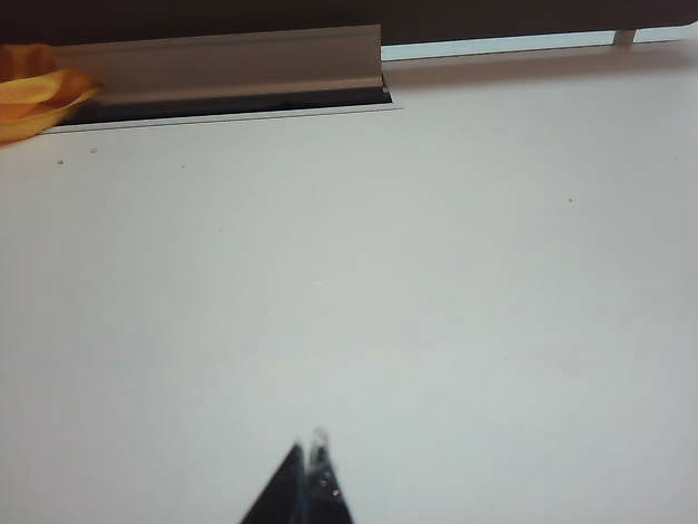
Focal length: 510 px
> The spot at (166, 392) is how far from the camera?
Roughly 25.2 centimeters.
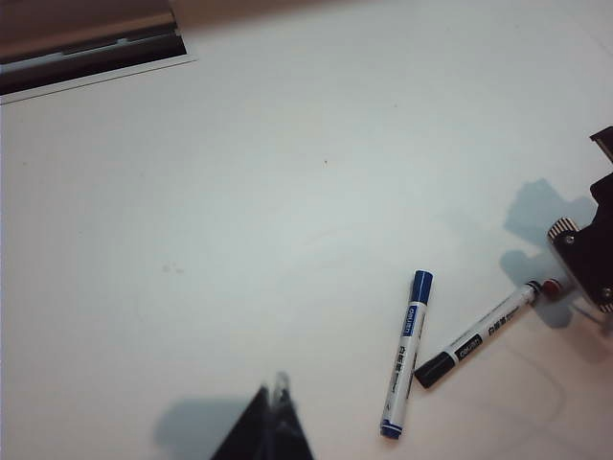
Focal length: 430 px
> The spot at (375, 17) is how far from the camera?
Roughly 59.3 centimeters.
